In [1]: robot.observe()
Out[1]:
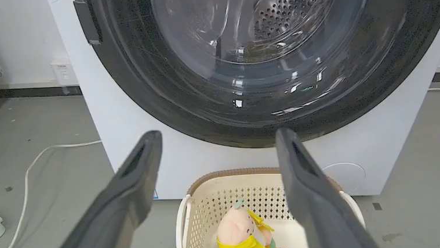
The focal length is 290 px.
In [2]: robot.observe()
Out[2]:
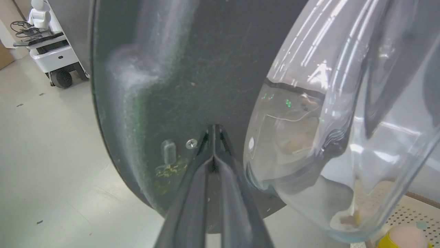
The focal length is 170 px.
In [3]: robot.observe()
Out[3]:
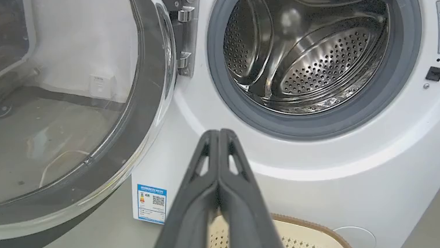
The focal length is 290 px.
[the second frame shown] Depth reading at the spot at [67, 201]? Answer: 63.9 cm
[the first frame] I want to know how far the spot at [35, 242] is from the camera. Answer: 65.6 cm
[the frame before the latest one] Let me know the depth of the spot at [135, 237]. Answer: 54.4 cm
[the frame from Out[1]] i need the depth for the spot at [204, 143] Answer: 56.3 cm
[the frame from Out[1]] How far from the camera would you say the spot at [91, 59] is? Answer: 45.7 cm
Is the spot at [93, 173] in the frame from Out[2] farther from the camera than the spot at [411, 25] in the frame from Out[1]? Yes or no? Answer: Yes
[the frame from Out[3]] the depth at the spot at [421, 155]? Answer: 48.7 cm
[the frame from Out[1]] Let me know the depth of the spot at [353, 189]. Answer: 63.7 cm
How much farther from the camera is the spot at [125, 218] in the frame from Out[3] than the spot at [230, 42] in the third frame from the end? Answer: 24.5 cm
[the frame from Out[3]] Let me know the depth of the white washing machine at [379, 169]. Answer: 51.3 cm
